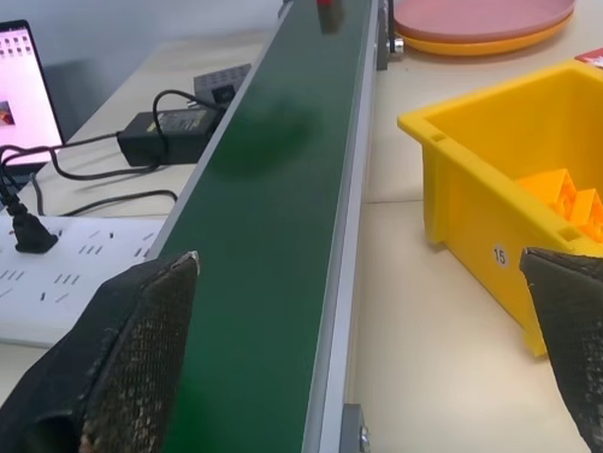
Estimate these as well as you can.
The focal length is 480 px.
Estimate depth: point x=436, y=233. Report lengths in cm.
27.6 cm
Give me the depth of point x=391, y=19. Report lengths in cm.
54.2 cm
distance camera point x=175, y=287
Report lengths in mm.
89 mm
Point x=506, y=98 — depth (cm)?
28.9 cm
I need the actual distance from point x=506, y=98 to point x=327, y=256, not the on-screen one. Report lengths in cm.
17.2 cm
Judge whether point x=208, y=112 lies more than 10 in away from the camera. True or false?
true
